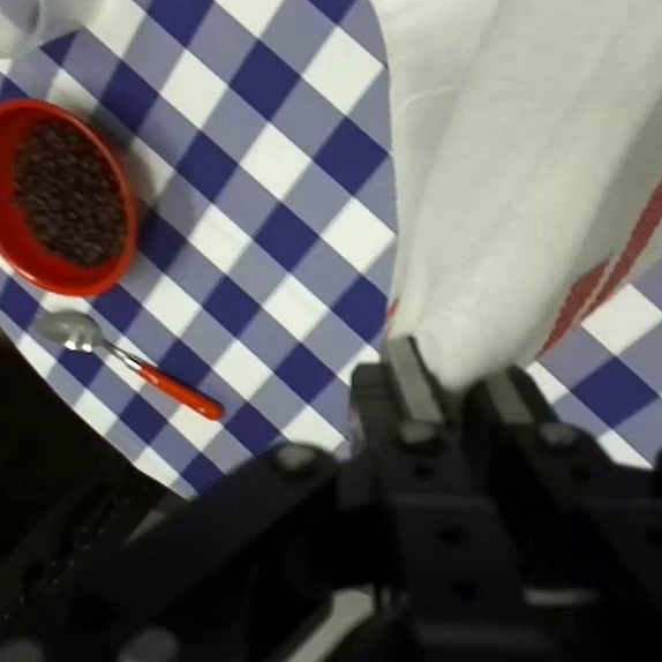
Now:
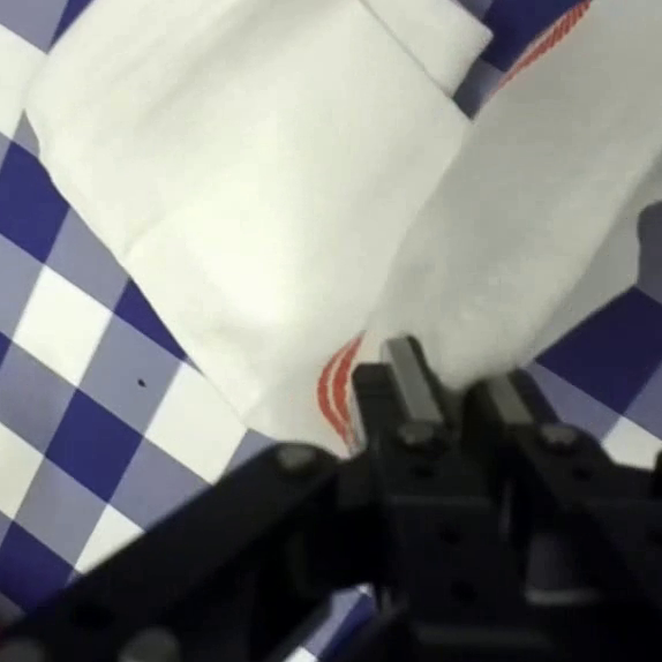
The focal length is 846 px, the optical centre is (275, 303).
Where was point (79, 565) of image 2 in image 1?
[163, 94]
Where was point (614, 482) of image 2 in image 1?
on the gripper
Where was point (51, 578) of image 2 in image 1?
[141, 100]
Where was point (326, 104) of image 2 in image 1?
out of view
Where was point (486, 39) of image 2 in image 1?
out of view
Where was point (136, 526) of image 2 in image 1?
[204, 67]
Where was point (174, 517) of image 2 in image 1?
on the gripper
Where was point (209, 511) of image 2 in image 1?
on the gripper
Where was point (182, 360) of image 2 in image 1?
out of view
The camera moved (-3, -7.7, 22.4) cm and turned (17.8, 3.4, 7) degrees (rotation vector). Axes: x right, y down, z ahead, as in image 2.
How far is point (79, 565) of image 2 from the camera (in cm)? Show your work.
Match in image 1: (163, 94)
Lens distortion: small
Corrected for the turn = (163, 94) rotated by (-17.8, -3.4, -7) degrees = (106, 378)
Disparity in y = 378 - 565 = -187 px
Pixels from centre = 378 - 303 = 75 px
Depth = (focal length * move down - pixels from centre * move ahead) / disparity = (846 * (-7.7) - 75 * 22.4) / (-187) = (-6514.2 - 1680) / (-187) = -8194.2 / (-187) = 43.8 cm
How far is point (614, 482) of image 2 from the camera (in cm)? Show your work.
Match in image 1: it moves with the camera, so can't triangulate
Depth ~ 11.8 cm
